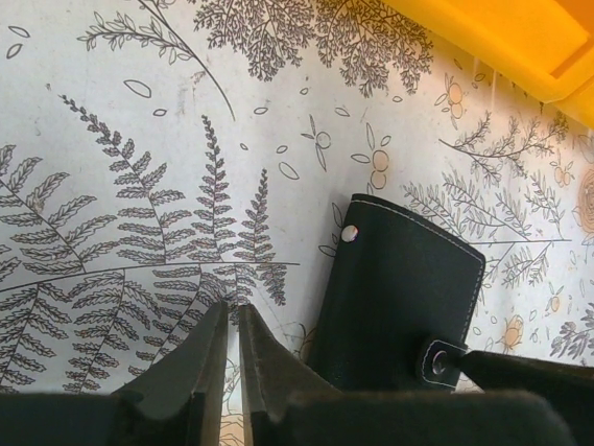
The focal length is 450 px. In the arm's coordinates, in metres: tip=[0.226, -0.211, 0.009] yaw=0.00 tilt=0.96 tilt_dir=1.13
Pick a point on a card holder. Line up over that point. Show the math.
Card holder: pixel (408, 271)
Where the gripper would land: (224, 309)
Gap right in the image: about 0.075 m
Gap up in the image: about 0.011 m
Image right, in the arm's axes = (cos(yaw), sin(yaw)) = (cos(0.00), sin(0.00)) = (1.000, 0.000)
Image up, in the arm's axes = (-sin(yaw), cos(yaw)) = (0.000, 1.000)
Move = gap right * image right + gap up * image up = 0.075 * (1.000, 0.000) + 0.011 * (0.000, 1.000) = (0.075, 0.011) m
New position = tip + move = (0.226, -0.211) + (0.075, 0.011) = (0.301, -0.200) m
Distance to move = sqrt(0.075^2 + 0.011^2) = 0.076 m
Lined up already (within 0.02 m)? 0.076 >= 0.02, so no
